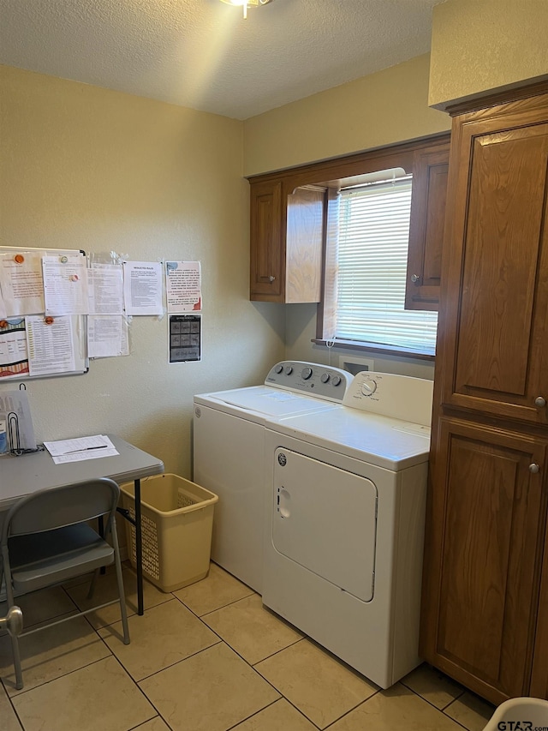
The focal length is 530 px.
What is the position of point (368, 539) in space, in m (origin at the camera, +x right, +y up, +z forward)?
(0.35, -0.65, 1.98)

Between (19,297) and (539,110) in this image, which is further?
(19,297)

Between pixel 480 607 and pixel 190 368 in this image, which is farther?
pixel 190 368

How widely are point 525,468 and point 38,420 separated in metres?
2.12

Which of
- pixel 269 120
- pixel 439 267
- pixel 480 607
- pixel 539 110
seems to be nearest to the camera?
pixel 539 110

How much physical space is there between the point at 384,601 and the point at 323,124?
7.10 ft

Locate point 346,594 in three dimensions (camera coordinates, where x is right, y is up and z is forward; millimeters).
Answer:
(286, -902, 2094)

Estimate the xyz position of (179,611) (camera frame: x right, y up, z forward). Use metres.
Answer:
(-0.45, -1.16, 2.51)

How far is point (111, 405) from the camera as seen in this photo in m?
2.77

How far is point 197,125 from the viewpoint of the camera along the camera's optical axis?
2.89 meters

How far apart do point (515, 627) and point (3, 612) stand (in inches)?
79.8

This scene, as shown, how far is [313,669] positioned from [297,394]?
4.46 ft

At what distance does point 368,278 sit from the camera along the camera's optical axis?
2.98 metres

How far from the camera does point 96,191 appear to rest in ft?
8.51

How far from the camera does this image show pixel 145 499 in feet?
9.72

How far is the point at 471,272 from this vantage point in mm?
1783

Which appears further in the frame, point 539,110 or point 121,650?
point 121,650

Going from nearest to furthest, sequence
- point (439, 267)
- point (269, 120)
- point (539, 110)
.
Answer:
point (539, 110) < point (439, 267) < point (269, 120)

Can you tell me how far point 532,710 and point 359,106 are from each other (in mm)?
2409

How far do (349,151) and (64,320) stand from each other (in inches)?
62.2

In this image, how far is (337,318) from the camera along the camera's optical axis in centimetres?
320

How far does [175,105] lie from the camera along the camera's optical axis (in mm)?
2787

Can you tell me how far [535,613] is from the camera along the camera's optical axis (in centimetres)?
172
